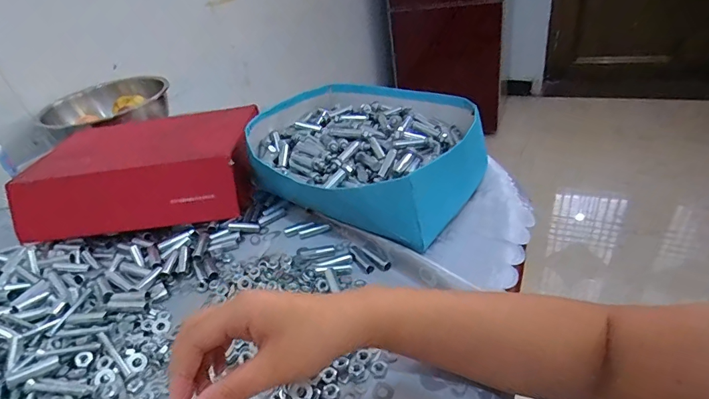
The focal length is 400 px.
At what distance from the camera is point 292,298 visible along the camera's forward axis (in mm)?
263

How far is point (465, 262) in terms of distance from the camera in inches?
16.34

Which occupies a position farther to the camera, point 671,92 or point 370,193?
point 671,92

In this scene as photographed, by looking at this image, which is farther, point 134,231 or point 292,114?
point 292,114

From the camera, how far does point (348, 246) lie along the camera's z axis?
1.535 ft

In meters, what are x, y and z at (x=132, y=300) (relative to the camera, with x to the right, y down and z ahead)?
(-0.229, 0.104, 0.415)

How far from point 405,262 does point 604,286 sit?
1.652m

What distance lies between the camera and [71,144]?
23.24 inches

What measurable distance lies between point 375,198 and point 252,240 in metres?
0.185

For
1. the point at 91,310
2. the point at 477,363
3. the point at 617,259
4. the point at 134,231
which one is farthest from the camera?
the point at 617,259

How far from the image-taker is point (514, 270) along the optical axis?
407mm

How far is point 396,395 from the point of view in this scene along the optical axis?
1.050ft

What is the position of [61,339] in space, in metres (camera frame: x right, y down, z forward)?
(-0.280, 0.134, 0.384)

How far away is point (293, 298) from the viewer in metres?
0.263

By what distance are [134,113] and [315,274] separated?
0.563 metres

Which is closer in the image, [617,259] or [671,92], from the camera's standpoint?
[617,259]

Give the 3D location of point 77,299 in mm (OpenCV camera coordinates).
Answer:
(-293, 106, 426)

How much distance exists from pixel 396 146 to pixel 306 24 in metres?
1.242

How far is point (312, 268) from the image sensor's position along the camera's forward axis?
1.427ft

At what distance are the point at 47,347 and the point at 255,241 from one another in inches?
8.85

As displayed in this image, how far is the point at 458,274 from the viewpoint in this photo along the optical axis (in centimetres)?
39.9

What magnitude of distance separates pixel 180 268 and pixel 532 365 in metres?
0.373

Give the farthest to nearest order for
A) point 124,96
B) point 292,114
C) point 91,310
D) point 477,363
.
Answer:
point 124,96, point 292,114, point 91,310, point 477,363
